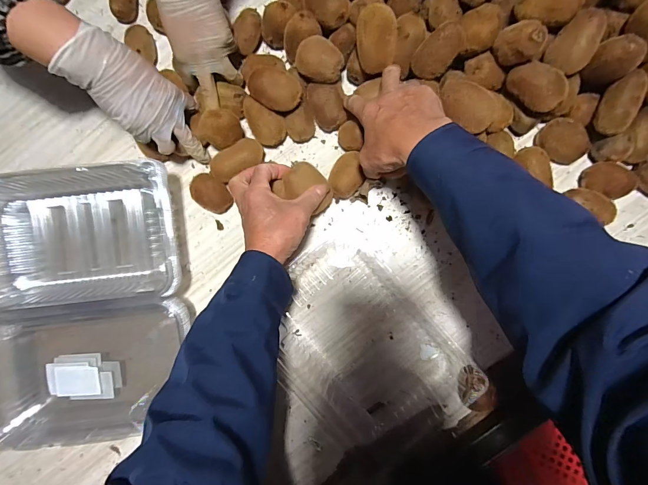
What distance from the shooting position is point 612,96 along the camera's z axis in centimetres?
41.9

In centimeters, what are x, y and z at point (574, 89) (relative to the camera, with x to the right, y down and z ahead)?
(31.4, -19.2, 44.0)

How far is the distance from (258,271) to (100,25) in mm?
508

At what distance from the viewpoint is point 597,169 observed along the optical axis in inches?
18.01

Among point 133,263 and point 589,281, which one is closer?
point 589,281

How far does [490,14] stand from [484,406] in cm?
48.1

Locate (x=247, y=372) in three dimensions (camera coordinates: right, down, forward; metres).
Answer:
(-0.069, 0.118, 0.319)

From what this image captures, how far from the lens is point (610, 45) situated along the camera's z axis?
38.9 centimetres

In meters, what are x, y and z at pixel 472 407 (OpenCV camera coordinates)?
(0.191, 0.211, 0.450)

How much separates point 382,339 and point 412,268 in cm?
10.7

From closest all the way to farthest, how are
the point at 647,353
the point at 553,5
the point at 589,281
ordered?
the point at 647,353 < the point at 589,281 < the point at 553,5

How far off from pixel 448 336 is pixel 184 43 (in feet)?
1.673

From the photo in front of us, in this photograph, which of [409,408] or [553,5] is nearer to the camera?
[553,5]

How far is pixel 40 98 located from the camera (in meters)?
0.561

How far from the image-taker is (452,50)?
42.5cm

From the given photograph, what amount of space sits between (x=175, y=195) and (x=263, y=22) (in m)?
0.274

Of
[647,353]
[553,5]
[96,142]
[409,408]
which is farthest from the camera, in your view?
[96,142]

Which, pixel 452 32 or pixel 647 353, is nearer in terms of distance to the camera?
pixel 647 353

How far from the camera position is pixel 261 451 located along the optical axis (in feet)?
1.052

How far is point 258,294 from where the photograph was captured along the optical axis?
13.84 inches

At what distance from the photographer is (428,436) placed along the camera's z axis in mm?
473

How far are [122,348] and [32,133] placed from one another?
0.368m

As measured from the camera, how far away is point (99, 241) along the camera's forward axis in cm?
51.1
